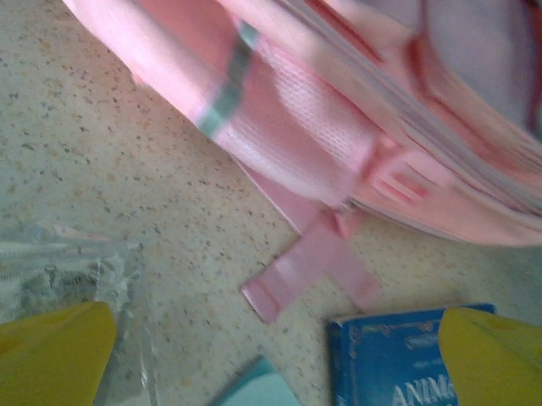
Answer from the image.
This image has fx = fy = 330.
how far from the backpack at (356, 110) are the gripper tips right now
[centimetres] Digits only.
11.2
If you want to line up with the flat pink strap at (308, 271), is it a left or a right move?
right
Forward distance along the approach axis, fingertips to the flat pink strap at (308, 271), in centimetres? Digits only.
10.1
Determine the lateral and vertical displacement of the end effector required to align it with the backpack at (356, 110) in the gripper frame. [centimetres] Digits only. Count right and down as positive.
3.9, -4.0
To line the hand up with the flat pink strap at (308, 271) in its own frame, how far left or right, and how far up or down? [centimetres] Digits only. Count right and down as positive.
2.1, 6.2
